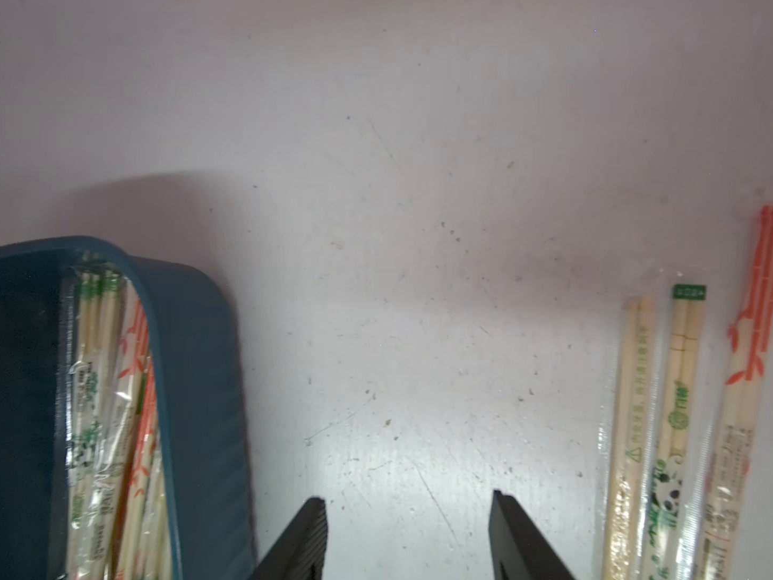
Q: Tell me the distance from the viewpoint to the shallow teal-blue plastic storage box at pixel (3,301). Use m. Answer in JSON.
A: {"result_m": 0.227}
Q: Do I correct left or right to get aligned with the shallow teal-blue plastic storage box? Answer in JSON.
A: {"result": "left"}
